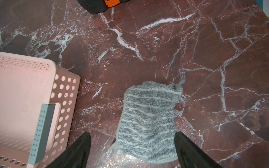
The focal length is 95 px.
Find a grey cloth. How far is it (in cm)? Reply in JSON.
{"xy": [148, 116], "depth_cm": 15.2}
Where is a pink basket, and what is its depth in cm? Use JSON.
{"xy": [64, 101], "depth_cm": 18.6}
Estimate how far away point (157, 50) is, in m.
0.22
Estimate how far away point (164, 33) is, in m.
0.22
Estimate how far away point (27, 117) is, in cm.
23.4
